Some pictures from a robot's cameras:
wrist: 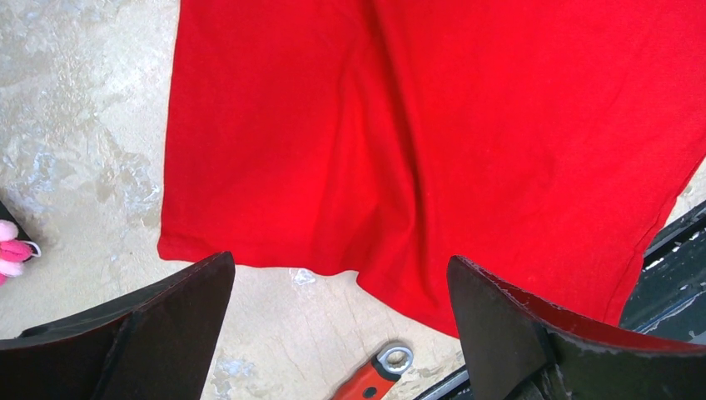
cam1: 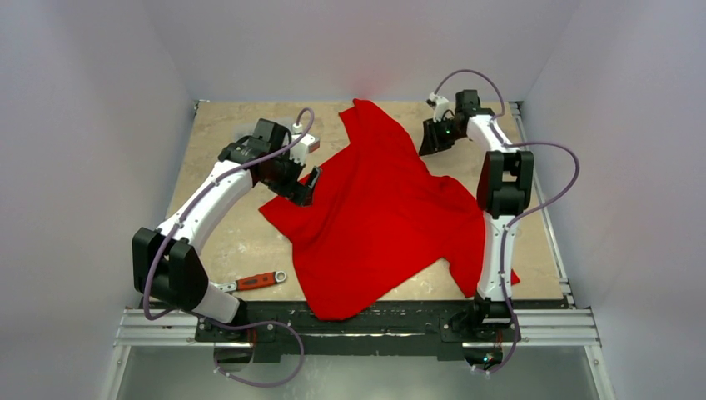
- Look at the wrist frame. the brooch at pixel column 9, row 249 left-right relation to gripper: left
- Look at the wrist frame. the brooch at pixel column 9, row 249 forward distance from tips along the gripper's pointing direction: 0.06 metres
